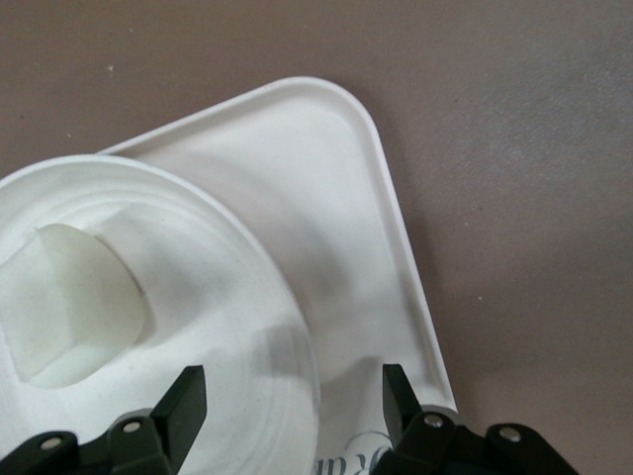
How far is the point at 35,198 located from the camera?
179 mm

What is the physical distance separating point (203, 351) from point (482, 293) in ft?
0.424

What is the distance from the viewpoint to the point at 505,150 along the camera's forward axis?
0.153 metres

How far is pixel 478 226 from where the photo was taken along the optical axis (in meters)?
0.157

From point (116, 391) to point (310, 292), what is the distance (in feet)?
0.376

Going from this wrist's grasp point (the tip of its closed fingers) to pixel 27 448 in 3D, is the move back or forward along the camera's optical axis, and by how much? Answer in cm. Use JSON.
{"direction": "back", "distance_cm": 6.5}

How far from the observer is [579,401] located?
15.4 centimetres

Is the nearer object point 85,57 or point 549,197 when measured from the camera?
point 549,197

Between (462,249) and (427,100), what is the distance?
0.208ft

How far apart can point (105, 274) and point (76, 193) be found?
4.8 cm

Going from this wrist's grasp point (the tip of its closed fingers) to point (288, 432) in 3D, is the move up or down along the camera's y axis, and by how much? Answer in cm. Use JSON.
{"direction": "down", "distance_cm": 3.0}

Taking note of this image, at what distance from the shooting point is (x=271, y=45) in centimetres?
16.9

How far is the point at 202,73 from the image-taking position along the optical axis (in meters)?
0.176

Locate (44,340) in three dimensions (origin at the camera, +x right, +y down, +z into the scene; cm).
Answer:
(-10.3, 3.8, 14.1)

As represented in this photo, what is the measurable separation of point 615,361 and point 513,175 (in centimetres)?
8.4

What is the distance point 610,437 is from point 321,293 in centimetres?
13.0

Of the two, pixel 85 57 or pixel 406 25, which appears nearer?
pixel 406 25

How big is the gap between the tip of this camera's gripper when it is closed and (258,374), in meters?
0.022

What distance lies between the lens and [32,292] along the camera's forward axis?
0.481 feet

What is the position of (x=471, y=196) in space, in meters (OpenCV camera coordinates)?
(0.063, -0.018, 0.157)

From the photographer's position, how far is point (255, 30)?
0.557ft

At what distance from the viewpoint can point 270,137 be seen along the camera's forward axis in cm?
16.7

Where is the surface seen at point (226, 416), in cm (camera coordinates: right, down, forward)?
(-4.4, 8.5, 18.2)

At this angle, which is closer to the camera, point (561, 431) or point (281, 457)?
point (561, 431)

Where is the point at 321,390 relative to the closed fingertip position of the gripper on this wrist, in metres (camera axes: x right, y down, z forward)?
(0.012, 0.009, 0.009)
